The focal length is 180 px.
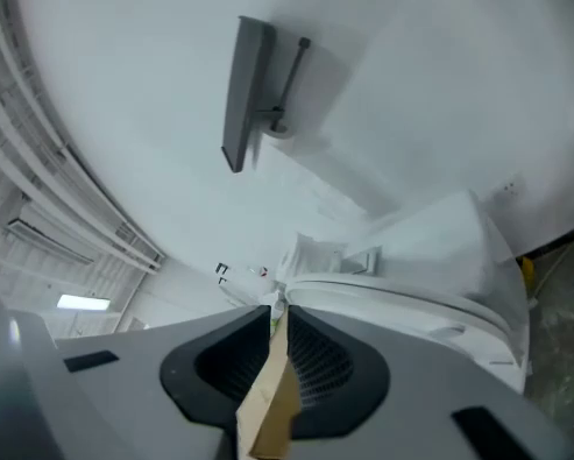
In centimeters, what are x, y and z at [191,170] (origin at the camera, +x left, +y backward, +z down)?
(32.9, -54.3, -20.2)

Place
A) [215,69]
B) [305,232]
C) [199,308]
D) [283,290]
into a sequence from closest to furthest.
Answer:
[215,69] → [305,232] → [283,290] → [199,308]

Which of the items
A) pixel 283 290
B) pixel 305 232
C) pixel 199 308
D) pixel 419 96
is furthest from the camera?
pixel 199 308

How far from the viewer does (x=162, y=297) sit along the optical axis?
306.5cm

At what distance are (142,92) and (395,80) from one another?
0.584 meters

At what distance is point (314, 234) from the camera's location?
61.5cm

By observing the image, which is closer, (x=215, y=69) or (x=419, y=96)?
(x=419, y=96)

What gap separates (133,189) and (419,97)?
1419 millimetres

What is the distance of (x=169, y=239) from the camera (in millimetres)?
1777

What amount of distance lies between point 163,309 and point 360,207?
4102 mm

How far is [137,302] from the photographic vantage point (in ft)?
9.436

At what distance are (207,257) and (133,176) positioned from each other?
3.541 ft

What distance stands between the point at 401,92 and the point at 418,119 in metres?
0.058

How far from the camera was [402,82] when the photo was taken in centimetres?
19.7

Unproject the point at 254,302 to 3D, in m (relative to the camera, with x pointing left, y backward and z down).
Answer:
(0.212, -1.110, 0.476)

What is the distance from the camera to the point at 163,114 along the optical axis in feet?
1.194

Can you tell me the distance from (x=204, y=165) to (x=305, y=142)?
33.9cm

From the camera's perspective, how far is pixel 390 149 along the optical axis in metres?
0.301

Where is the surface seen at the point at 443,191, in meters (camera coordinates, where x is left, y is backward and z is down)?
(-0.359, -0.325, -0.083)

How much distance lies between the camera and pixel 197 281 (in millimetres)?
3361

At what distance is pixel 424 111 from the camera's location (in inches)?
8.61

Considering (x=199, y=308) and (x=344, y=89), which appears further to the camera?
(x=199, y=308)

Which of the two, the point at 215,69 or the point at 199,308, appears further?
the point at 199,308
